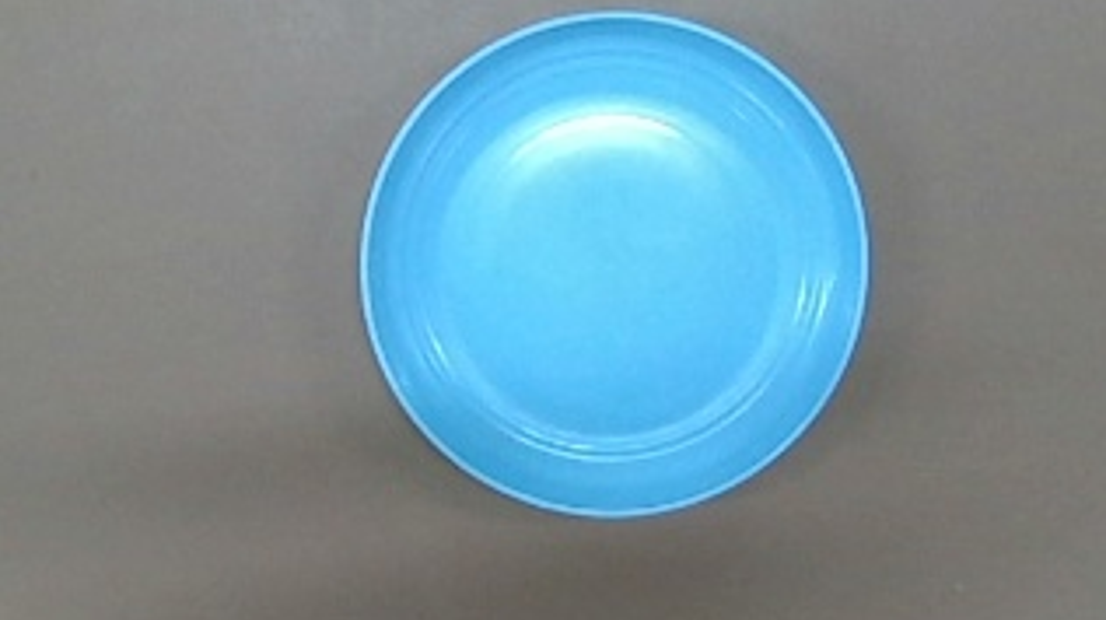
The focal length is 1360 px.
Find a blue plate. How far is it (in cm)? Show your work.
Location: (617, 236)
Opposite edges: (362, 266), (869, 266)
Apparent span = 869 - 362 = 507 px
True span ≈ 19.7 cm
Distance = focal length · true span / apparent span = 1360 · 19.7 / 507 = 52.8 cm
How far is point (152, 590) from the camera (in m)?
0.57
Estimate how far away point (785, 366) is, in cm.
54.4
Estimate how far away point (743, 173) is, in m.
0.54
